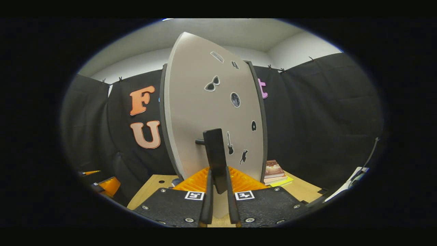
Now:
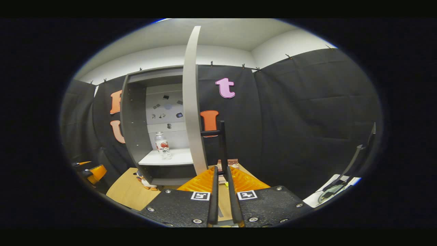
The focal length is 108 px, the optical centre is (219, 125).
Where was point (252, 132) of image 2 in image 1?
[284, 133]
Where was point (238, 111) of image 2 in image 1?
[271, 112]
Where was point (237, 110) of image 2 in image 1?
[270, 111]
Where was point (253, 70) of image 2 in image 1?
[279, 71]
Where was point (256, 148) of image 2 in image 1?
[287, 149]
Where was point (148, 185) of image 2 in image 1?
hidden
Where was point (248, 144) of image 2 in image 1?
[280, 145]
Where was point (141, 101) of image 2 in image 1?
hidden
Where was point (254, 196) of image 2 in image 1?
on the gripper
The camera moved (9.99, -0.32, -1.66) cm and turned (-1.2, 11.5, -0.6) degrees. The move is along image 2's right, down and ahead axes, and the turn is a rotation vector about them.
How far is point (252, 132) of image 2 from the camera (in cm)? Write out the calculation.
Match in image 1: (284, 133)
Lens distortion: too large to triangulate
Depth ≈ 97.2 cm
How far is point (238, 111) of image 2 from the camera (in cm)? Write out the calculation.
Match in image 1: (271, 112)
Lens distortion: too large to triangulate
Depth ≈ 92.9 cm
